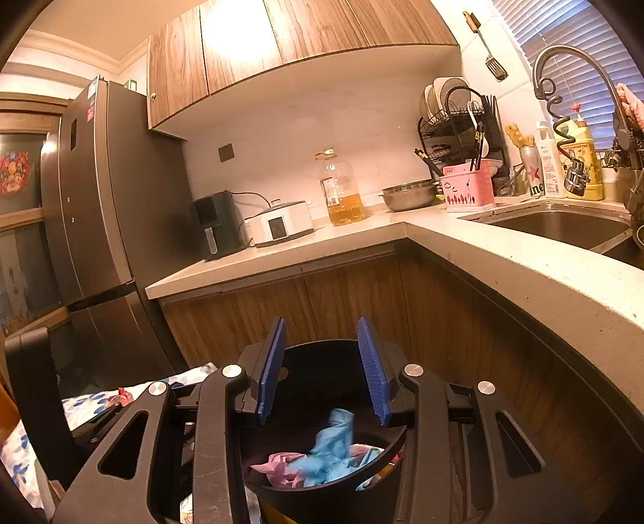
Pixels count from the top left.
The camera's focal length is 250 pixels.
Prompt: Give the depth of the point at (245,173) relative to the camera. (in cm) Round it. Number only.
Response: 123

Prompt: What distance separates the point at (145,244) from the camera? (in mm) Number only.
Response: 847

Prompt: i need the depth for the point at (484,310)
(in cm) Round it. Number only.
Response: 33

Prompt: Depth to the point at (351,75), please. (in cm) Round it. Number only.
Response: 99

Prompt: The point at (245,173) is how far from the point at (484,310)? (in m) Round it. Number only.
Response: 1.25

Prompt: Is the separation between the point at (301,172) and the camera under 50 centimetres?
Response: no

